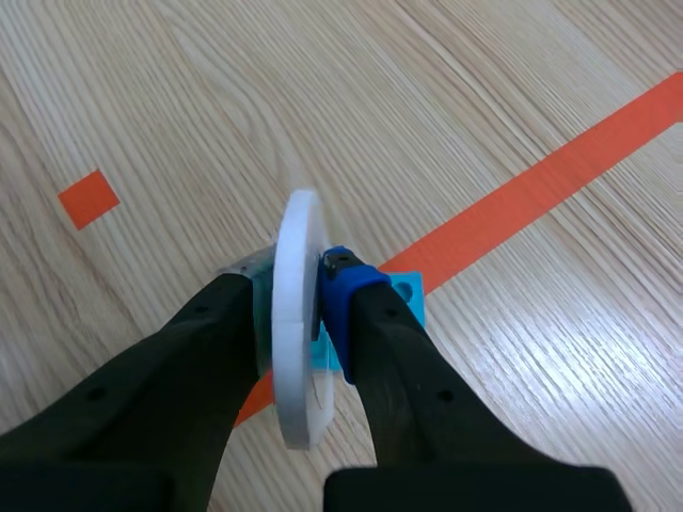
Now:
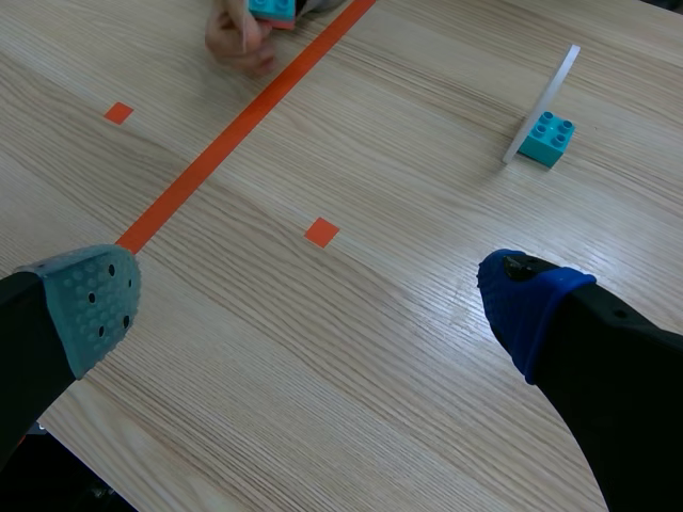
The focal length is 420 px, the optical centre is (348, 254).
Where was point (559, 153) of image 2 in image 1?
out of view
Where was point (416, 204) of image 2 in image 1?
out of view
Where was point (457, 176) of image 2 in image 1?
out of view
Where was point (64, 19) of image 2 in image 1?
out of view
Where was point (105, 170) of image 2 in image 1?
[1, 331]
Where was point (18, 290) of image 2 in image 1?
on the gripper
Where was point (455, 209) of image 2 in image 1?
out of view
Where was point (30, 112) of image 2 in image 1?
out of view
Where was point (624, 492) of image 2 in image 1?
on the gripper
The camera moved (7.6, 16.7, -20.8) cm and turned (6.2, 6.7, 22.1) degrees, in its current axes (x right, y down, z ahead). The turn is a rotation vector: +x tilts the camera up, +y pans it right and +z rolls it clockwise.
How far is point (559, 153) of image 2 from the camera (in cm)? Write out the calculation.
Match in image 1: out of view, so can't triangulate
Depth by eye: about 32.2 cm
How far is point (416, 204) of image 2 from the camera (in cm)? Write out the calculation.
Match in image 1: out of view, so can't triangulate
Depth by eye: about 33.0 cm
